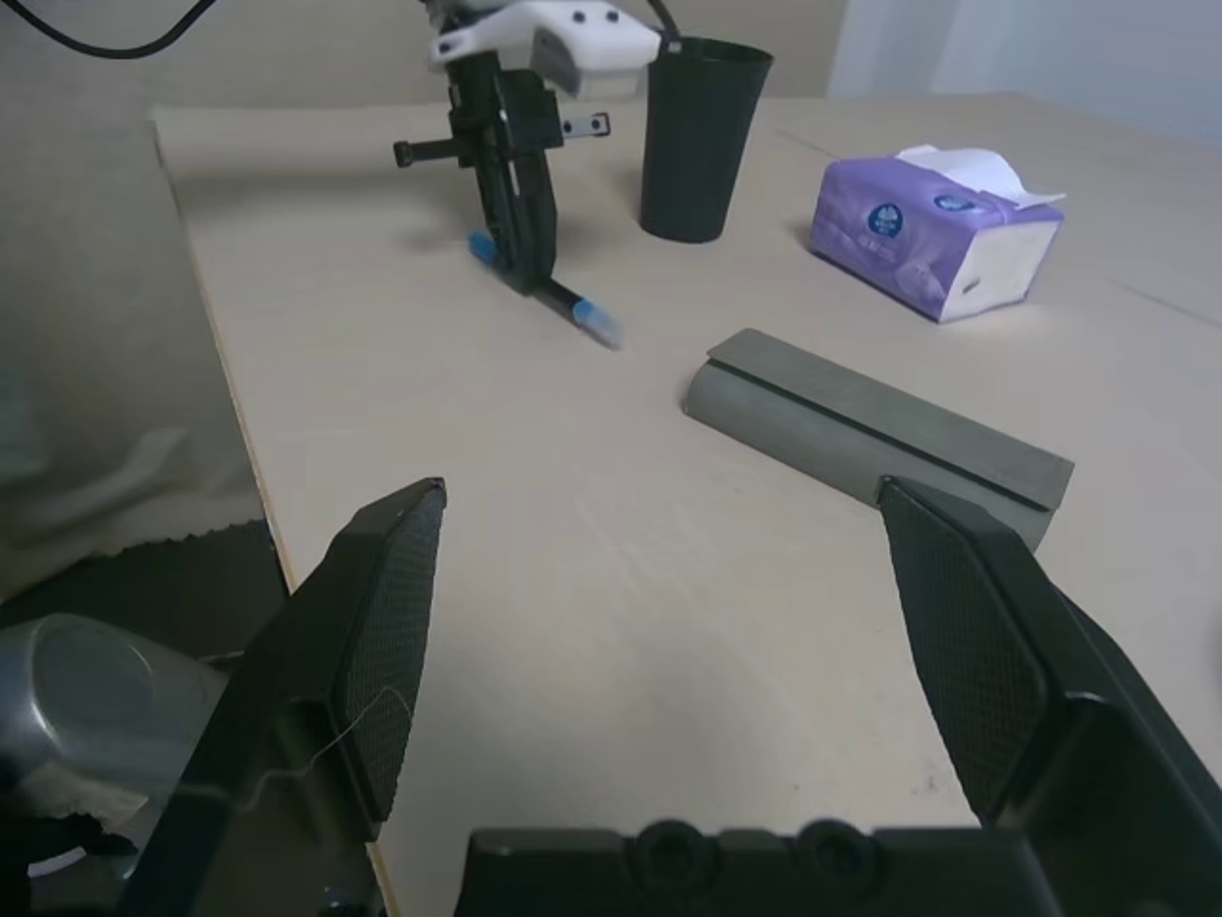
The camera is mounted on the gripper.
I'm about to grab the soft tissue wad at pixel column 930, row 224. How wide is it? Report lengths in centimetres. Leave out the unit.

14.9

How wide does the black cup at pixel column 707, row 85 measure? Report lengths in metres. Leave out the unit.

0.064

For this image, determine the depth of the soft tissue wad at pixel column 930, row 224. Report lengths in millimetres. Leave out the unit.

453

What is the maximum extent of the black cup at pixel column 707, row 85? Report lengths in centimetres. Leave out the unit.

13.0

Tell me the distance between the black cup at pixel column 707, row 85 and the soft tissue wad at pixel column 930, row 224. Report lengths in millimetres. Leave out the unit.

160

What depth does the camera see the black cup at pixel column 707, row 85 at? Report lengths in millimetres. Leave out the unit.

458

